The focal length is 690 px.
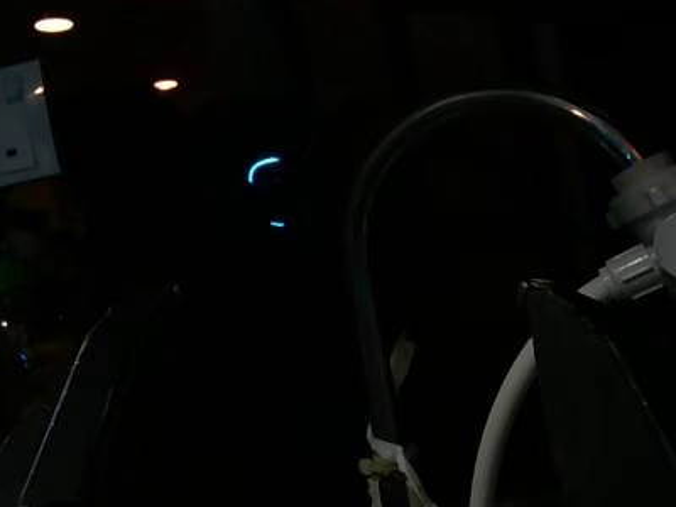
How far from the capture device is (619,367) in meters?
0.081

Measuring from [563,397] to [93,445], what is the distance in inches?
2.44

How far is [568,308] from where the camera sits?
93mm

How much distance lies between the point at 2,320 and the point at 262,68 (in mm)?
228

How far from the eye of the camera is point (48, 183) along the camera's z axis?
45.7 centimetres

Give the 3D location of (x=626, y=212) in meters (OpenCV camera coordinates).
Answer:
(0.120, -0.018, 0.291)

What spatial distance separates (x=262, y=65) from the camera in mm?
447

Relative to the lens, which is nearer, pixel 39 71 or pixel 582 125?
pixel 582 125

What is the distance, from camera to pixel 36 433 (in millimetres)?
70

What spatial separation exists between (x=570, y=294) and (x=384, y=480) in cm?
27.3

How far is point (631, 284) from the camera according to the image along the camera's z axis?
27.7 cm

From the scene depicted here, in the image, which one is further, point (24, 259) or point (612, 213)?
point (24, 259)

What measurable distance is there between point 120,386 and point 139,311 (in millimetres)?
14

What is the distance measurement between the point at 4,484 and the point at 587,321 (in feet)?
0.226

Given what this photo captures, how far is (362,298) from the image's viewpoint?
38.6cm

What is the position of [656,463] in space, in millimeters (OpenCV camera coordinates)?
(33, 22, 74)

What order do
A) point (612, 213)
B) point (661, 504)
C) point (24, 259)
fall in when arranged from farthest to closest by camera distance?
point (24, 259), point (612, 213), point (661, 504)

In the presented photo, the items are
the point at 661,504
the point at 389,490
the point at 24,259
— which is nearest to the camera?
the point at 661,504

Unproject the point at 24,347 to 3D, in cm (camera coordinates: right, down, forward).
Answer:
(-18.8, 5.6, 40.3)

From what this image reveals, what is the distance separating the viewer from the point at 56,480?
0.065 m

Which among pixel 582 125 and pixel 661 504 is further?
pixel 582 125

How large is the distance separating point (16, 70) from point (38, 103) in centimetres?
2.9

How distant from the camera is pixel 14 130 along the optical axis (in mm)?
456
